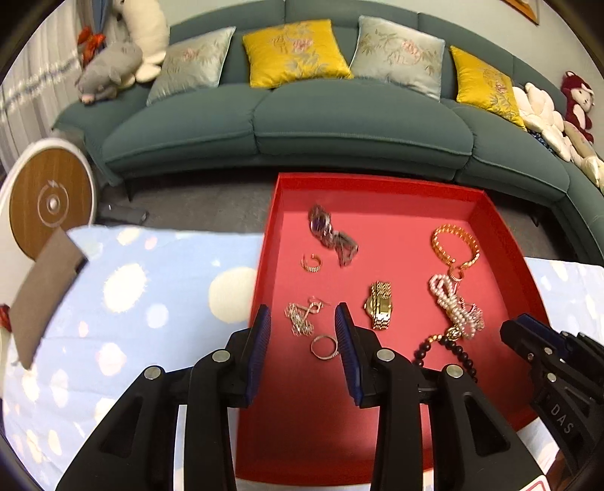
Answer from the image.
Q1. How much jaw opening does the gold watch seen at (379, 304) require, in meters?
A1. 0.023

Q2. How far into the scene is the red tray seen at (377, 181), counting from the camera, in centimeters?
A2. 21.5

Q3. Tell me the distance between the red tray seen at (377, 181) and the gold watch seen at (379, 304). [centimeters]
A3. 12.0

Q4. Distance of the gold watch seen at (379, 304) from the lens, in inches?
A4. 6.7

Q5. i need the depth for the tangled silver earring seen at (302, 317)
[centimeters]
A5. 17.4

